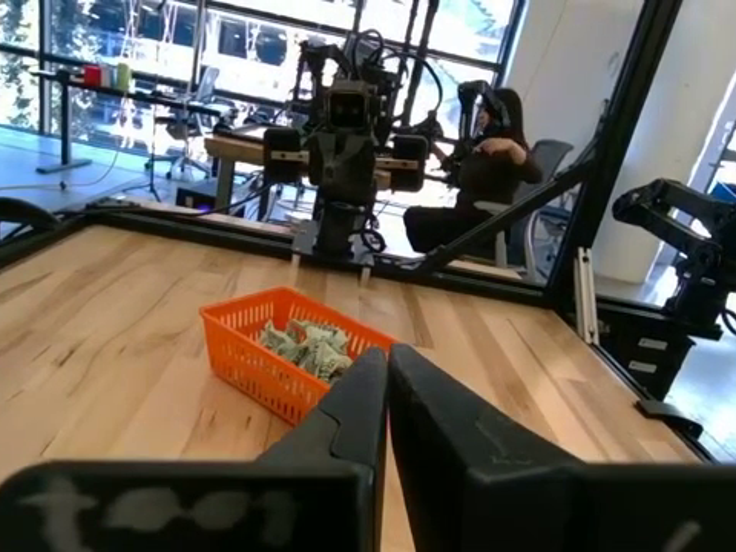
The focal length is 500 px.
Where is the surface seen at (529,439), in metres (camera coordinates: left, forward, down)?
(-0.021, 0.066, 0.021)

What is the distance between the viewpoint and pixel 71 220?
25.37 inches

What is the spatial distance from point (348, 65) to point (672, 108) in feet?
13.237

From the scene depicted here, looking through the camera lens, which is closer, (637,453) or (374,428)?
(374,428)

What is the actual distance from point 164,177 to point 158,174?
56mm

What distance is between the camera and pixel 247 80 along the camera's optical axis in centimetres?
372.5

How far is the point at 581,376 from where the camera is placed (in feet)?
1.911

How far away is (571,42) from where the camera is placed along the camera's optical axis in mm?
3603

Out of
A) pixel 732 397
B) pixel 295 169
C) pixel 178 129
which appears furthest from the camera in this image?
pixel 178 129

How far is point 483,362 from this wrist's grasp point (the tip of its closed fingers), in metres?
0.470

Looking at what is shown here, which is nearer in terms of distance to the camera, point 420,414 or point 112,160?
point 420,414

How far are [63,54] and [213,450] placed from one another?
171.22 inches

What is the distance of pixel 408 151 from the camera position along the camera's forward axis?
0.577 meters

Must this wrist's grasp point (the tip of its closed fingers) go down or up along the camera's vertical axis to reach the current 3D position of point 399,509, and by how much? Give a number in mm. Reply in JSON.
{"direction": "down", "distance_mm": 133}

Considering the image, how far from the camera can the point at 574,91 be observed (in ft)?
12.072

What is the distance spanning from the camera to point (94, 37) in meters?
3.600

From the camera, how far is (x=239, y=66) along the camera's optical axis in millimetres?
3695

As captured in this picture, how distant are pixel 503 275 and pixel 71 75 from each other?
12.591ft

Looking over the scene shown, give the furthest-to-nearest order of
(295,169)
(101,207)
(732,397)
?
(732,397) > (101,207) > (295,169)

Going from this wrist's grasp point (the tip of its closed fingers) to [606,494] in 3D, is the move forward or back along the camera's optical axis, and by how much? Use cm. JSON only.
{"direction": "back", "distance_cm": 7.4}

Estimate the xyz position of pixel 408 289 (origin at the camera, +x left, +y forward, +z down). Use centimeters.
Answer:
(-5.8, 72.6, 1.9)

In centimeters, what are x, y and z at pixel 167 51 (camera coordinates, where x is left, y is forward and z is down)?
(149.5, 362.8, -167.6)

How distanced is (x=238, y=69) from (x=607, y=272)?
3280mm

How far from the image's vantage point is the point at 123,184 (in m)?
3.526

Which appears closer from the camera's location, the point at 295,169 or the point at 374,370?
the point at 374,370

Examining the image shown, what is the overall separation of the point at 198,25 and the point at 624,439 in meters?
3.993

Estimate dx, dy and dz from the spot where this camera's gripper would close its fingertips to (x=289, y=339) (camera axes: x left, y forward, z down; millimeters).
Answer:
(75, 325, 36)
